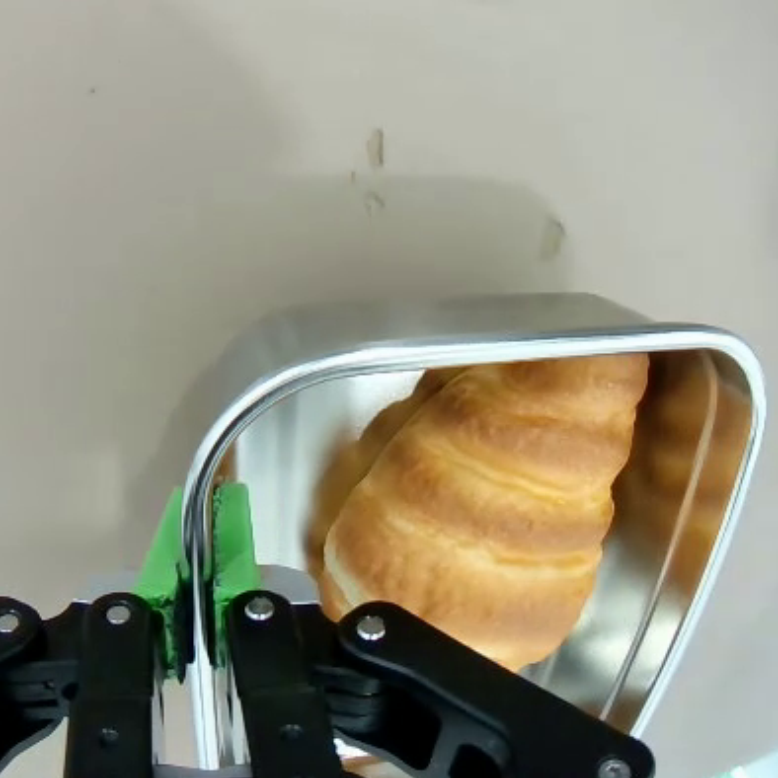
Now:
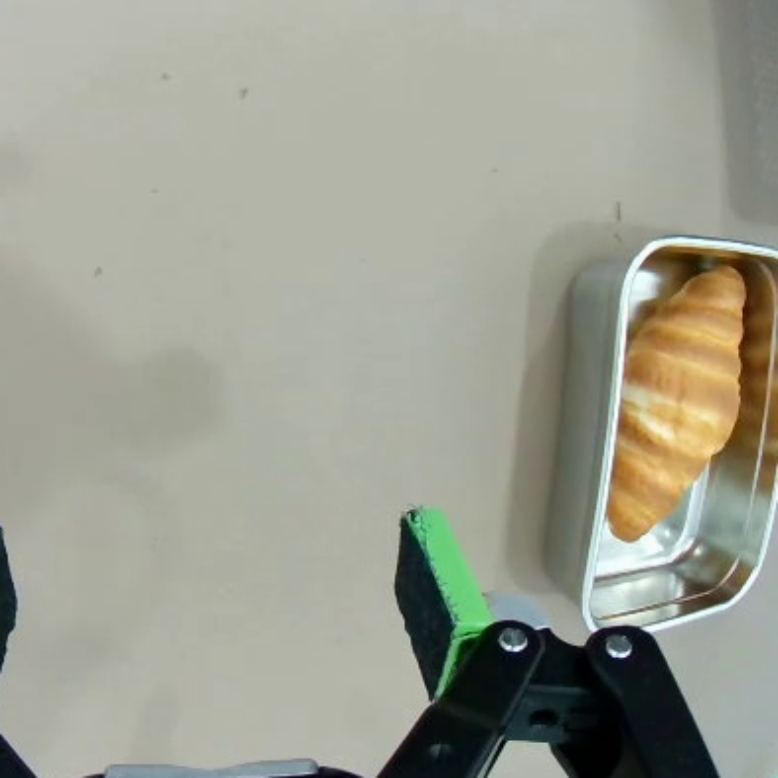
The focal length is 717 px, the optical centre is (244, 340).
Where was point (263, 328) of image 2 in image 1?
out of view
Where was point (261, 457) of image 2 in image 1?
out of view
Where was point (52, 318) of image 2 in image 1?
out of view
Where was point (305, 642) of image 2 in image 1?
out of view
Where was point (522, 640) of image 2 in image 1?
on the gripper
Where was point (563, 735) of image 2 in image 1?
on the gripper
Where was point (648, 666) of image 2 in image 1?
on the gripper
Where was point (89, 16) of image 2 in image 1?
out of view
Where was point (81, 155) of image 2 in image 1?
out of view
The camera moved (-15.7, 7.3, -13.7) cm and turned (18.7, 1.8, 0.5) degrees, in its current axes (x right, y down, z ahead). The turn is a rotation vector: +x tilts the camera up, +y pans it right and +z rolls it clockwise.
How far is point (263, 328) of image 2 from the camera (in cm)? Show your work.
Match in image 1: out of view, so can't triangulate
Depth ~ 30.3 cm
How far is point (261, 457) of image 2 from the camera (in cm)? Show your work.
Match in image 1: out of view, so can't triangulate
Depth ~ 30.9 cm
